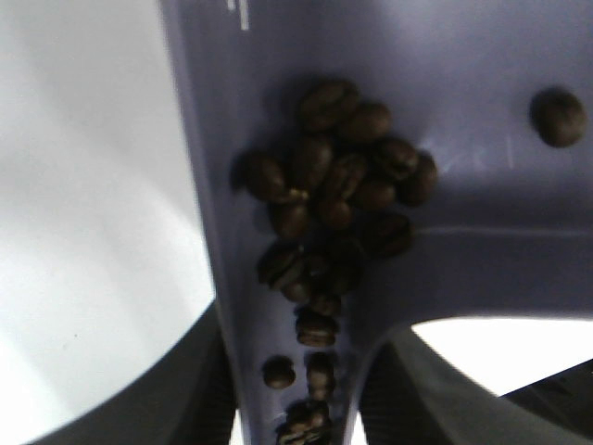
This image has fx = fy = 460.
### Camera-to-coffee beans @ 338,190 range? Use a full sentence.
As far as I can tell, the coffee beans @ 338,190 are 10.6 centimetres from the camera.

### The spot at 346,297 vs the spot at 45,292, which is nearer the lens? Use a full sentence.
In this photo, of the spot at 346,297 and the spot at 45,292, the one closer to the camera is the spot at 346,297.

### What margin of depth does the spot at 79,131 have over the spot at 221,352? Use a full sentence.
From the camera, the spot at 79,131 is more distant than the spot at 221,352 by 2.1 centimetres.

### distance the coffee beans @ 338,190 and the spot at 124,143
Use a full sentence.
The segment joining the coffee beans @ 338,190 and the spot at 124,143 has a length of 5.6 centimetres.

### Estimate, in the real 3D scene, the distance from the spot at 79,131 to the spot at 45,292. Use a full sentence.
The distance separating the spot at 79,131 and the spot at 45,292 is roughly 5.8 centimetres.

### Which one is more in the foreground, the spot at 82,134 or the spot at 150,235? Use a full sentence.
Of the spot at 150,235 and the spot at 82,134, the one nearer the lens is the spot at 82,134.

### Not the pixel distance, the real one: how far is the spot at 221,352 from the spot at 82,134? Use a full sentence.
The segment joining the spot at 221,352 and the spot at 82,134 has a length of 6.4 centimetres.

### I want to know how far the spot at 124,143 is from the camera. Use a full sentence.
As far as I can tell, the spot at 124,143 is 11.6 centimetres from the camera.

